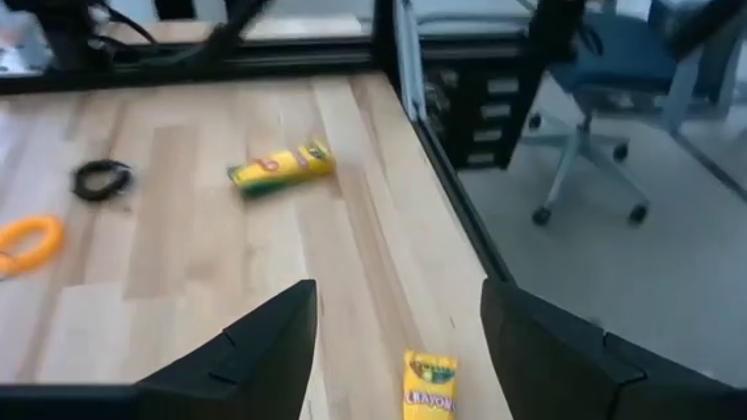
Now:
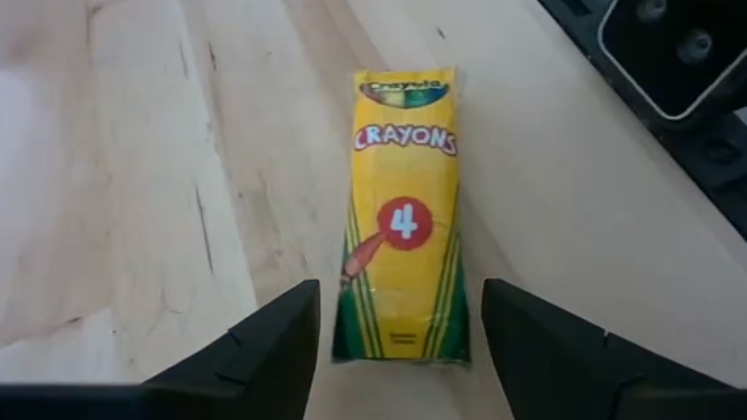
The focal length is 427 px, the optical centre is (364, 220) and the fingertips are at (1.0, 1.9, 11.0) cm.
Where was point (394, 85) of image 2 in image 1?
[427, 366]
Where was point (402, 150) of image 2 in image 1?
[430, 409]
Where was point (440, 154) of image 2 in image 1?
[447, 414]
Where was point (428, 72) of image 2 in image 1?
[444, 359]
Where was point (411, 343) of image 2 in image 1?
out of view
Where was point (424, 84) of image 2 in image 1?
[442, 369]
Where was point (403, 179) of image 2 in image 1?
out of view
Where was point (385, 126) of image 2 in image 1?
[422, 393]
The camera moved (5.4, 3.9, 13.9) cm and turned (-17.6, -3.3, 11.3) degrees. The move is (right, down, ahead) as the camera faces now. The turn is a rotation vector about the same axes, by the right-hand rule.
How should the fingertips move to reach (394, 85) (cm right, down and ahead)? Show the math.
Match in image 1: (427, 366)
Lens distortion: small
Corrected for the turn = (427, 366) rotated by (17.6, 3.3, -11.3) degrees = (462, 214)
Parallax in y = 214 − 85 = 129 px
Pixels from centre = 214 − 220 = -6 px
Depth = (focal length × move down − pixels from centre × move ahead) ÷ parallax = (427 × 3.9 − (-6) × 13.9) ÷ 129 = (1665.3 − (-83.4)) ÷ 129 = 1748.7 ÷ 129 = 13.6 cm
Right of the camera = (x − centre x) × depth ÷ focal length = (394 − 364) × 13.6 ÷ 427 = 1.0 cm
Down from the camera = (y − centre y) × depth ÷ focal length = (85 − 220) × 13.6 ÷ 427 = -4.3 cm
Offset = (right, down, depth) − fingertips = (1.0, -4.3, 13.6) − (1.0, 1.9, 11.0) = (0.0, -6.2, 2.6) cm
Between the fingers? no
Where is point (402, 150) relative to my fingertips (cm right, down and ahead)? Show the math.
Match in image 1: (430, 409)
Lens distortion: small
Corrected for the turn = (430, 409) rotated by (17.6, 3.3, -11.3) degrees = (471, 252)
Parallax in y = 252 − 150 = 102 px
Pixels from centre = 252 − 220 = 32 px
Depth = (focal length × move down − pixels from centre × move ahead) ÷ parallax = (427 × 3.9 − 32 × 13.9) ÷ 102 = (1665.3 − 444.8) ÷ 102 = 1220.5 ÷ 102 = 12.0 cm
Right of the camera = (x − centre x) × depth ÷ focal length = (402 − 364) × 12.0 ÷ 427 = 1.1 cm
Down from the camera = (y − centre y) × depth ÷ focal length = (150 − 220) × 12.0 ÷ 427 = -2.0 cm
Offset = (right, down, depth) − fingertips = (1.1, -2.0, 12.0) − (1.0, 1.9, 11.0) = (0.1, -3.9, 1.0) cm
Between the fingers? no
